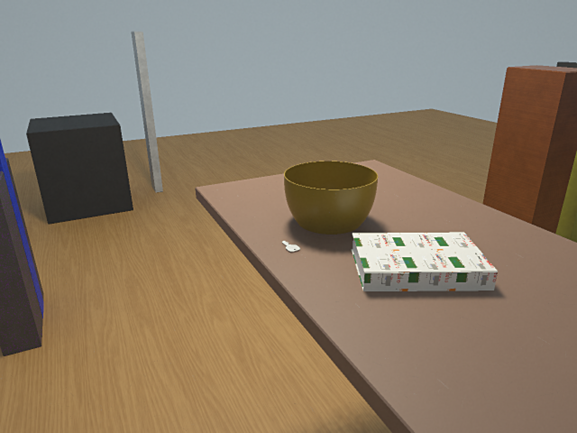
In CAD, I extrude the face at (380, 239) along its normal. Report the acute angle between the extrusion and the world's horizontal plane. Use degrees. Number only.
90
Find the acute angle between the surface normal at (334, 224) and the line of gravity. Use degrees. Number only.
67
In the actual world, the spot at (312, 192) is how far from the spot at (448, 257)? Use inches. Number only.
9.6
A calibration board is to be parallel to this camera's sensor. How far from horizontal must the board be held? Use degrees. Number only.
67
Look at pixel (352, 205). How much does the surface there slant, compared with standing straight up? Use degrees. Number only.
6
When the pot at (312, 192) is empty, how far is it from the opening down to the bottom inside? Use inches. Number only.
3.5
